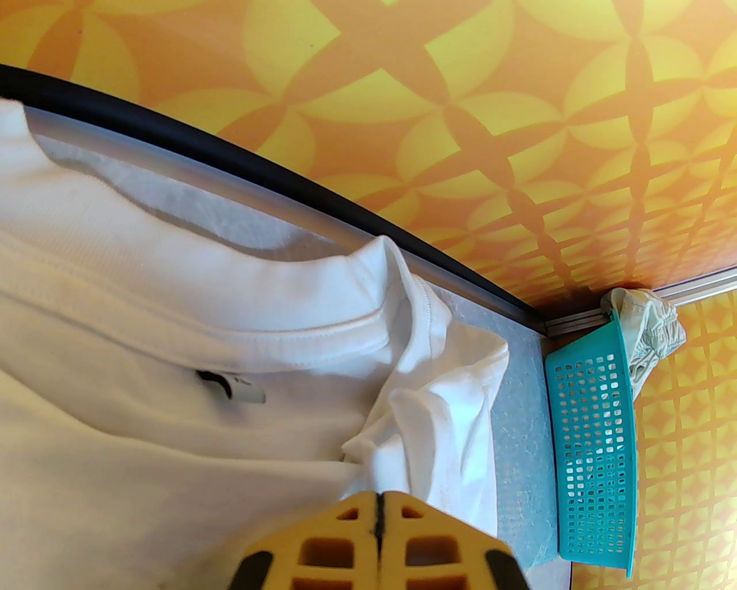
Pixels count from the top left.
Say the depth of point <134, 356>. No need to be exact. approximately 3 in
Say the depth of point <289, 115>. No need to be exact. approximately 4 in
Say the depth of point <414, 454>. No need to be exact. approximately 4 in
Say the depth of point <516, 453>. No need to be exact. approximately 11 in
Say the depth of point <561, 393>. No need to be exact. approximately 16 in
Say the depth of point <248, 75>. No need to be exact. approximately 3 in
